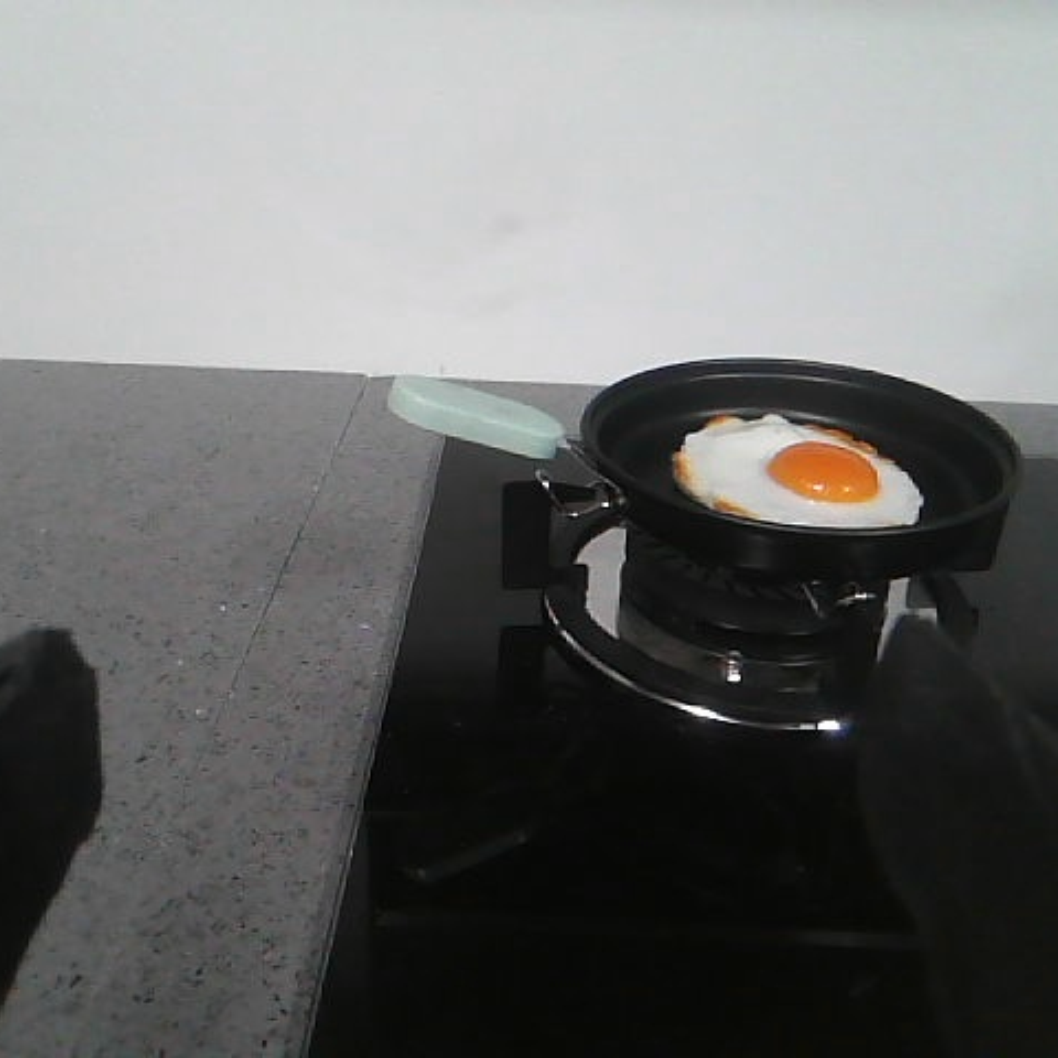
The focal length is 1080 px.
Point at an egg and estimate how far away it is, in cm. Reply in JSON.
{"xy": [770, 468], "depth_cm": 42.7}
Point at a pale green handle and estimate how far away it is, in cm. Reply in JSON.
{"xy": [437, 406], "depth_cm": 36.8}
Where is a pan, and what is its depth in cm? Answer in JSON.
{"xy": [962, 457], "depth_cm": 44.0}
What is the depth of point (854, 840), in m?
0.347
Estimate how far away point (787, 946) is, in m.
0.309
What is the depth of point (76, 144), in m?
0.659
